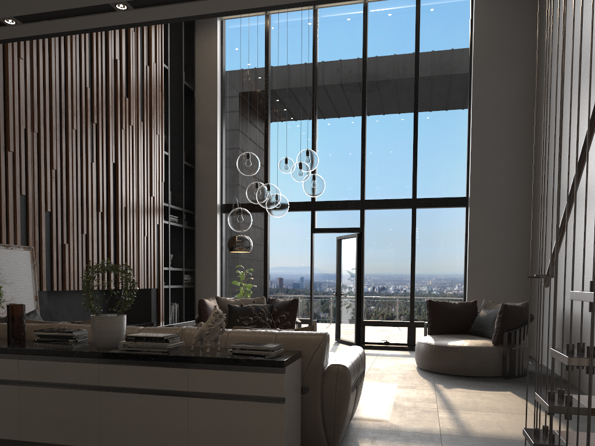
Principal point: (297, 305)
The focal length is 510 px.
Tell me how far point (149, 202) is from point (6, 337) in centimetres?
402

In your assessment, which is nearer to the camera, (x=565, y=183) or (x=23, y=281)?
(x=23, y=281)

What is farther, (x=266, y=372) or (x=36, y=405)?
(x=36, y=405)

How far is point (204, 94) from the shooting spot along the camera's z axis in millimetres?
9036

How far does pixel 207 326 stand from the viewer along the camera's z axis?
3.01 metres

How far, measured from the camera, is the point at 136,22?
9.82 feet

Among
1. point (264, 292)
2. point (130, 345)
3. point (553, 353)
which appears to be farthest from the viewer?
point (264, 292)

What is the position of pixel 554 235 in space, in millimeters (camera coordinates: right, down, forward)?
(3341, -914, 6608)

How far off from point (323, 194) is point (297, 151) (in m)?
0.91

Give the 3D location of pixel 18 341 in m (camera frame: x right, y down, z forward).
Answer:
(-1.85, 0.23, 3.37)

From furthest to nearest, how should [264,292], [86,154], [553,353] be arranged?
[264,292], [86,154], [553,353]

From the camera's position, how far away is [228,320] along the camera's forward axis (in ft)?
24.0

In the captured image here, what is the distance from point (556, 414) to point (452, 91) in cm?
592

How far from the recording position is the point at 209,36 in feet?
29.4

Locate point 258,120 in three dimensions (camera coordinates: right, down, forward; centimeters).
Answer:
(-69, -332, 910)

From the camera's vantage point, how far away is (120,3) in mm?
2792

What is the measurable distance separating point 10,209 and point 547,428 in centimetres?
487

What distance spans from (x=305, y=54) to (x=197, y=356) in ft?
25.0

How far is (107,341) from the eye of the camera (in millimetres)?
3157

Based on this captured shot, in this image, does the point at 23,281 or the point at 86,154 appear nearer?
the point at 23,281

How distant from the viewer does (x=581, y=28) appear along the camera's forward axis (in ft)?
5.73

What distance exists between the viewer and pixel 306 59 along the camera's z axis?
884cm

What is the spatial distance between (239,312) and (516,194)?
465cm
